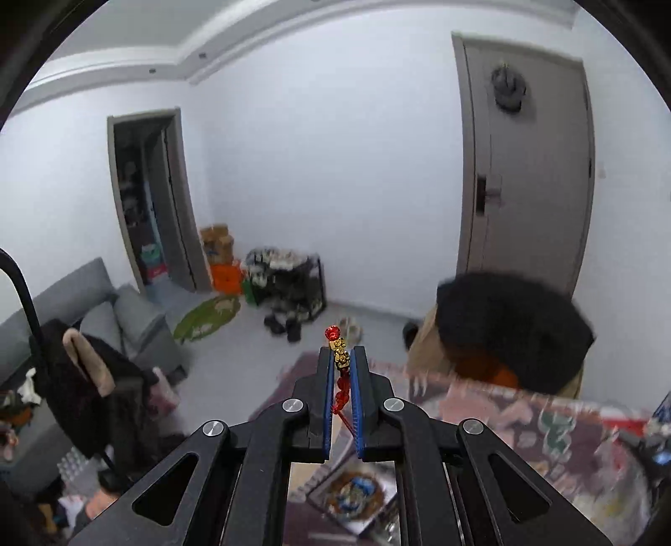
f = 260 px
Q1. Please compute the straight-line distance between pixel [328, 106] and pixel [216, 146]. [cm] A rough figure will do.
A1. 120

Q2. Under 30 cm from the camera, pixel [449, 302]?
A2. no

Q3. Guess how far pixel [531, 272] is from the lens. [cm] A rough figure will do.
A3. 133

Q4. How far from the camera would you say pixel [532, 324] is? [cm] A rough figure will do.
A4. 52

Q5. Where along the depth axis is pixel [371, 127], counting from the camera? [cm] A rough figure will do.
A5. 140

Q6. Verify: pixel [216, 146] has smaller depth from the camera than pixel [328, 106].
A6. no

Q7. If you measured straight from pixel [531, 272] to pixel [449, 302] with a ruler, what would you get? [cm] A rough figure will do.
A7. 117

